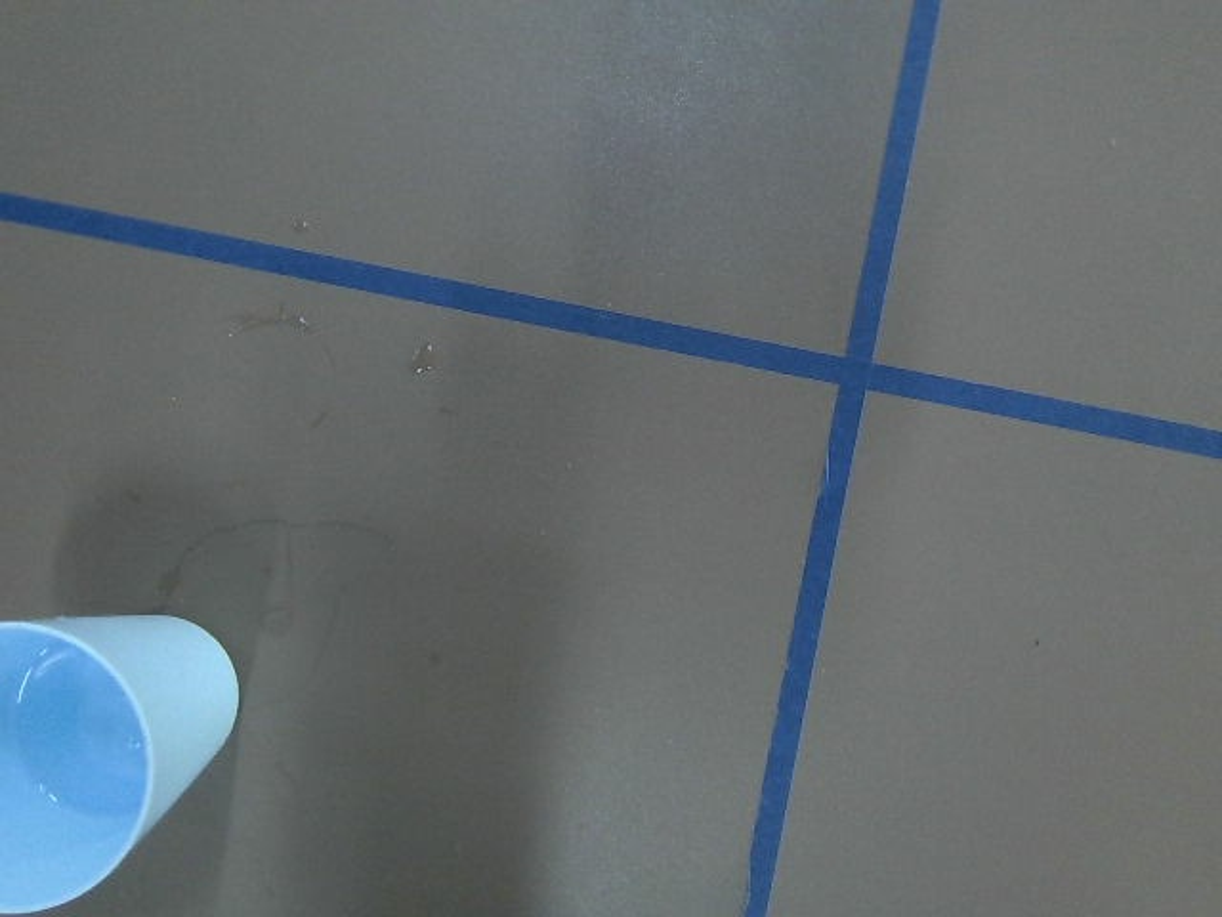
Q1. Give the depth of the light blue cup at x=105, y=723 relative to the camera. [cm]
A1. Roughly 30.4 centimetres from the viewpoint.

